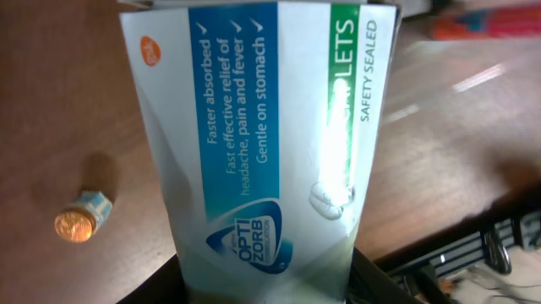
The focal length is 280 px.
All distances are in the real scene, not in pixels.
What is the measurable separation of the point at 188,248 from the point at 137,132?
28.9cm

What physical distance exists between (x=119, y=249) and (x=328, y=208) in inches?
15.46

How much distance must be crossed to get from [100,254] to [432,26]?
49.9 cm

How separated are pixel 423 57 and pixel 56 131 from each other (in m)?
0.429

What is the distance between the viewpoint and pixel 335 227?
0.205 feet

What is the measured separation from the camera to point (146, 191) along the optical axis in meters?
0.341

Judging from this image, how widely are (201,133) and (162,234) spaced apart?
35.4 cm

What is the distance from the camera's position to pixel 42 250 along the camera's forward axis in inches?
13.96

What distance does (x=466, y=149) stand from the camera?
0.365 metres

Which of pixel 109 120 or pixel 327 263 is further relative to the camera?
pixel 109 120

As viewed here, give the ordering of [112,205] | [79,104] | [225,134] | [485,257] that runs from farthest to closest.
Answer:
[485,257] → [112,205] → [79,104] → [225,134]

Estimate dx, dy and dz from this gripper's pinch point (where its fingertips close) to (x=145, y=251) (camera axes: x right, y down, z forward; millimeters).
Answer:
(-170, 100, 276)

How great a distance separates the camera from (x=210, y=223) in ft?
0.201

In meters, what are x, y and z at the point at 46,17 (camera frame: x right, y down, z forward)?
(-0.223, -0.134, 0.269)

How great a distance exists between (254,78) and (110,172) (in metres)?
0.338

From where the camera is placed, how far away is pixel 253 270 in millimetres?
64

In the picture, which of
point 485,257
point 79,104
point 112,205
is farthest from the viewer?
point 485,257

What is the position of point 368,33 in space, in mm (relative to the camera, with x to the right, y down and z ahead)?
(18, -23, 52)

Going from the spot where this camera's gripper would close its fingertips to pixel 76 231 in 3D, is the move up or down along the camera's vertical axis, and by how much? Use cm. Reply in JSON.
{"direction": "down", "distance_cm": 5.1}

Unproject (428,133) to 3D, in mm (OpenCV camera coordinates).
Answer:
(202, -25, 351)

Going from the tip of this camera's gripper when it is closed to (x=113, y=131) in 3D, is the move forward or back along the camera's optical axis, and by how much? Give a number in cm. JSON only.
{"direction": "forward", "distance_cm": 21.7}

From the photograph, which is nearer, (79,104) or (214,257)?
(214,257)

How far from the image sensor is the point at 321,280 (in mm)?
67

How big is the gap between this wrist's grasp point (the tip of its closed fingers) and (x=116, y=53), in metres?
0.286

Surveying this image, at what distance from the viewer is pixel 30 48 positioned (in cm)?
27.7

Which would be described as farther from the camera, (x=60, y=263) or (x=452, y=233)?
(x=452, y=233)

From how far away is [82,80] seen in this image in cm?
29.1
